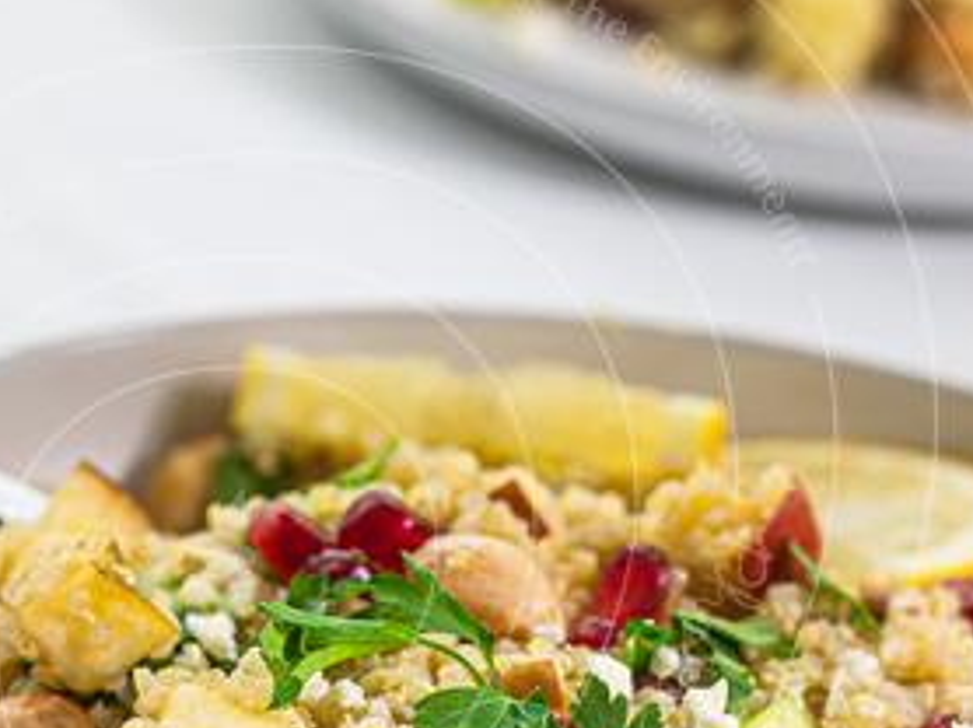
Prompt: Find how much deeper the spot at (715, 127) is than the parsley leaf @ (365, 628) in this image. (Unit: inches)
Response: Roughly 10.1in.

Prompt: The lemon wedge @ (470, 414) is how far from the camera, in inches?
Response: Estimated at 26.0in.

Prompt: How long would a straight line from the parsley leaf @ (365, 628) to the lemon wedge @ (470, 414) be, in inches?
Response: ~3.6in

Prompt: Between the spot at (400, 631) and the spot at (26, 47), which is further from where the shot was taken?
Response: The spot at (26, 47) is further.

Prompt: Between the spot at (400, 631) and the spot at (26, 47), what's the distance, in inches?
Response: About 14.6in.

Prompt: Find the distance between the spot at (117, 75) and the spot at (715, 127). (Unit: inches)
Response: 5.2in or so.

